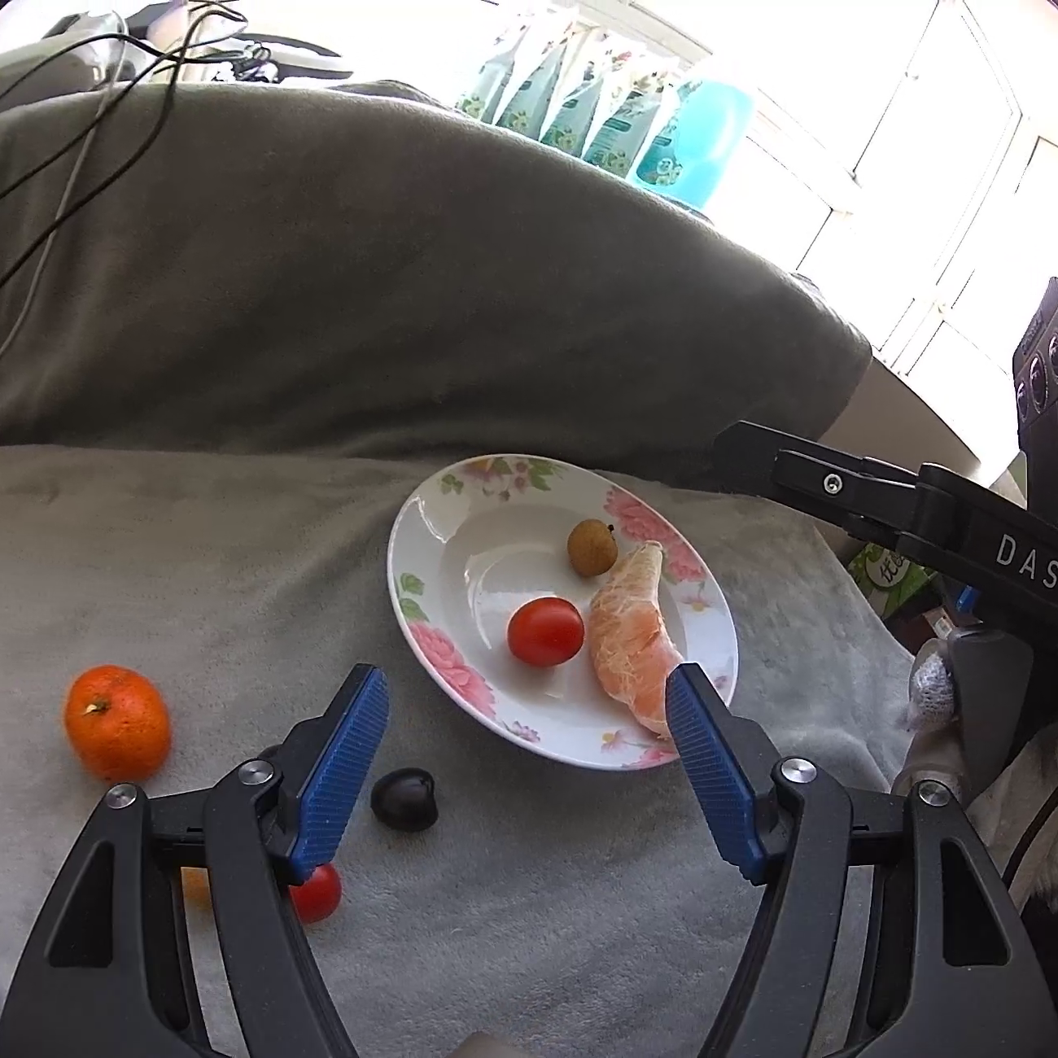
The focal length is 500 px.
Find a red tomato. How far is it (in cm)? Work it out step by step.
Pixel: (544, 633)
Edges: (507, 631), (583, 631)
Span in pixels = 583 - 507 = 76 px
Real span ~ 3.2 cm
Distance from the camera = focal length * real span / span in pixels = 500 * 3.2 / 76 = 21.1 cm
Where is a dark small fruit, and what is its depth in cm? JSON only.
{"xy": [404, 802], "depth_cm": 14.8}
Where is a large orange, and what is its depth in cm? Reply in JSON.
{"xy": [114, 714], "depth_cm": 10.9}
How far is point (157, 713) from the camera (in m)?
0.124
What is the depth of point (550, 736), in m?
0.176
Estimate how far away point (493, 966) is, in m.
0.124
